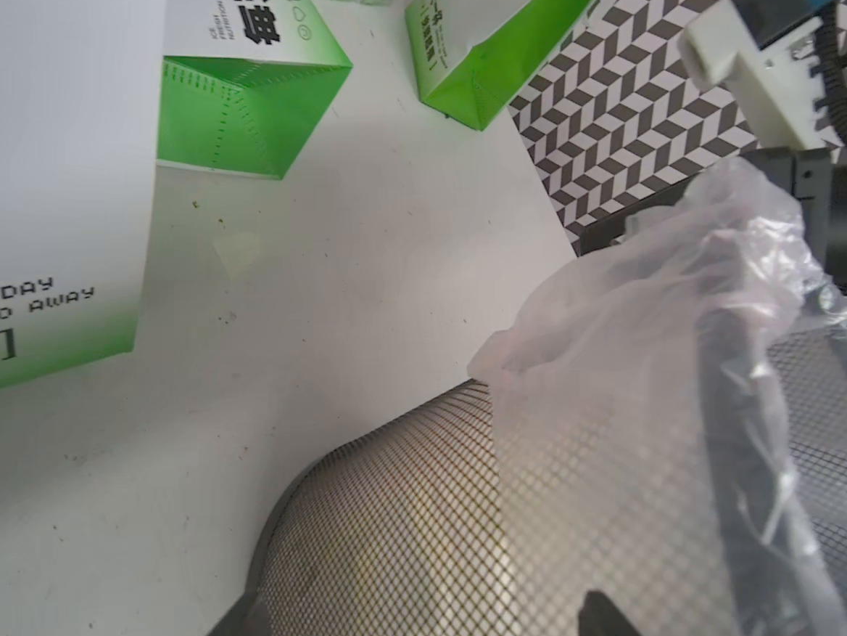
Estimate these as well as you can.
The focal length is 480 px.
**How far into the scene is the bag at (255, 66), counting from the camera? (in inches)**
10.4 inches

**Which way is the bag at (255, 66) from the gripper, left or right?**
left

**Gripper-frame vertical error to the bag at (255, 66)? (in inches)**
up by 3.5 inches

